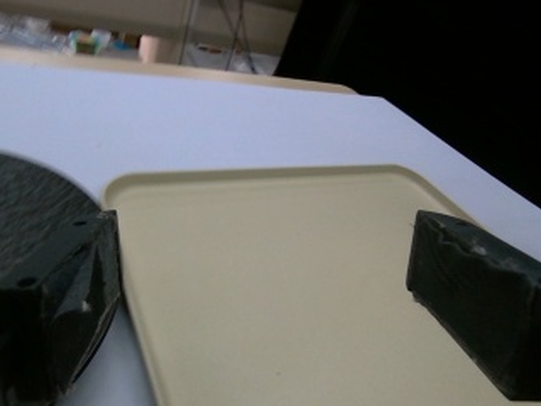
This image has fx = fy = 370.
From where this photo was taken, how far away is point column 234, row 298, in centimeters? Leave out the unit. 25.3
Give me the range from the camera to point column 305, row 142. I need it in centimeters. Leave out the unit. 49.4
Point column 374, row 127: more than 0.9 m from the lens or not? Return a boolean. False
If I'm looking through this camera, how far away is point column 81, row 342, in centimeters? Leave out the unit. 6.7
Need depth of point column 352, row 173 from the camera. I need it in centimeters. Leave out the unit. 45.6
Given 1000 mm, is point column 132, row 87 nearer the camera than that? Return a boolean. True
